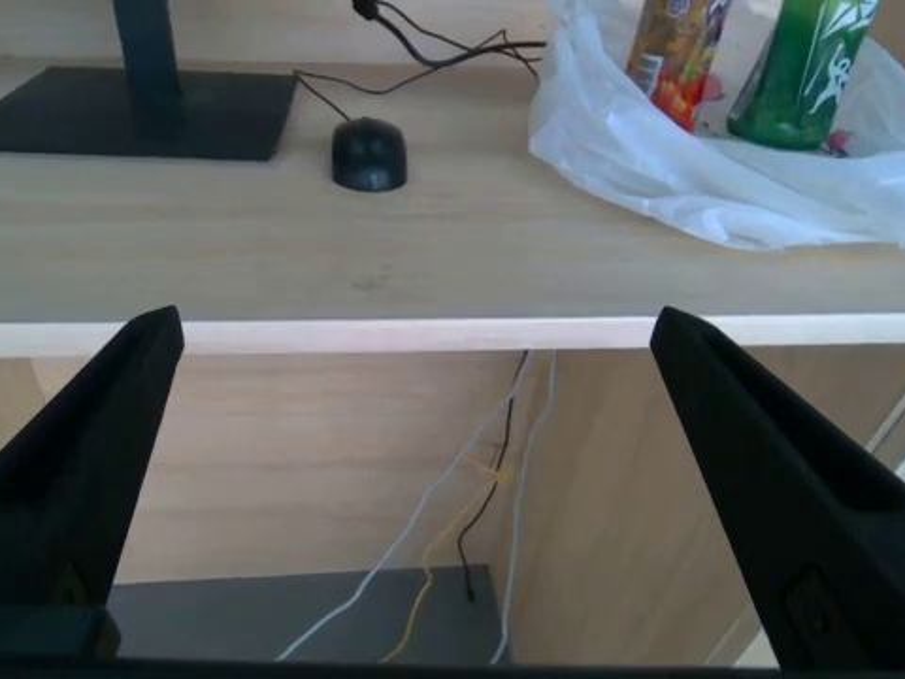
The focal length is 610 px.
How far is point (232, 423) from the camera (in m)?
0.92
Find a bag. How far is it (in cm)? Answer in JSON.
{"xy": [751, 197], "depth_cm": 33.7}
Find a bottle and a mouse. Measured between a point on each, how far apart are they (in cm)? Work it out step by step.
Bottle: at (785, 110), depth ~ 43.8 cm
Mouse: at (370, 142), depth ~ 39.4 cm
Offset in the image plane ~ 30.4 cm
Depth offset = 43.8 - 39.4 = 4.4 cm
Total distance = sqrt(offset in the image plane**2 + depth offset**2) = sqrt(30.4**2 + 4.4**2) = 30.7 cm
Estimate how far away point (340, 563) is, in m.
1.14
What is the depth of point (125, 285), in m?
0.28
